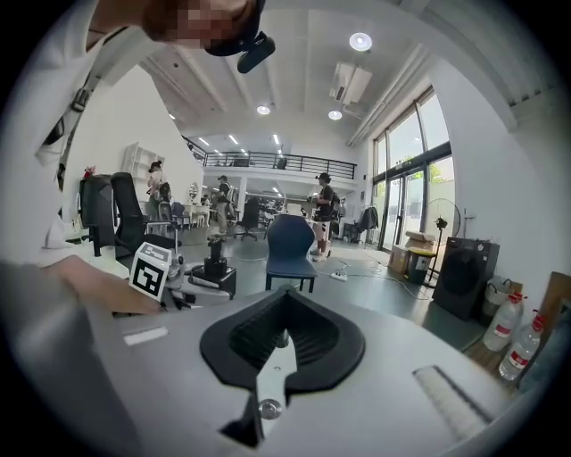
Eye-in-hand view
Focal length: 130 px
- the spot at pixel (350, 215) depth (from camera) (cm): 581
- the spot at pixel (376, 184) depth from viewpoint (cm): 434
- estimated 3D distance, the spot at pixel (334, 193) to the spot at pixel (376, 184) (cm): 324
